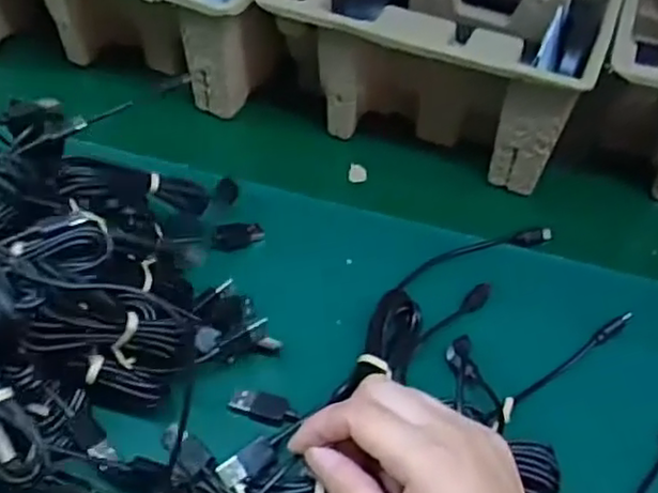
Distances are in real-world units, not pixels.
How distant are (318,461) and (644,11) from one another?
16.65 inches

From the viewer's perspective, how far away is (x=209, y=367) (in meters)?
0.415

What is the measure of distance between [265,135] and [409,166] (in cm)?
12.4

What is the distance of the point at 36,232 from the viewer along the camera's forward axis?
35.0cm

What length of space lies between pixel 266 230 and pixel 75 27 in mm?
240

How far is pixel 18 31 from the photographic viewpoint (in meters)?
0.622

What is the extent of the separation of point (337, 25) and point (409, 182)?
158mm

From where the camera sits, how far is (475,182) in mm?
558

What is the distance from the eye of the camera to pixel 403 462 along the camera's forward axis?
0.300 meters

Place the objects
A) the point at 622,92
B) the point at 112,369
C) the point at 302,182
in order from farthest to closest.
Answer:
the point at 302,182 → the point at 622,92 → the point at 112,369

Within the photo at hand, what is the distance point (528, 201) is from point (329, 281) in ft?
0.568

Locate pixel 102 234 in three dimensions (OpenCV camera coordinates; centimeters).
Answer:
(-11.3, -0.6, 35.9)

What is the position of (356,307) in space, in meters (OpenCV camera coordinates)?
(0.017, 0.038, 0.455)

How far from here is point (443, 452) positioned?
0.298 meters

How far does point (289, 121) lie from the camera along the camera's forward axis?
0.606 metres

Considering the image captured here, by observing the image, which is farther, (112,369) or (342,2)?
(342,2)

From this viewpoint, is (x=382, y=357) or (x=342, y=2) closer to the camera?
(x=382, y=357)

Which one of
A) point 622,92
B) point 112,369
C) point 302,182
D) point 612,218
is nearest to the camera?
point 112,369

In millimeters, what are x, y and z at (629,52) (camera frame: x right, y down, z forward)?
(188, -121, 461)

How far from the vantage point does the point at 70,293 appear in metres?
0.345

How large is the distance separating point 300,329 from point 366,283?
0.169 feet

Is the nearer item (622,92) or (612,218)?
(622,92)

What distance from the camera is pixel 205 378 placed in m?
0.412
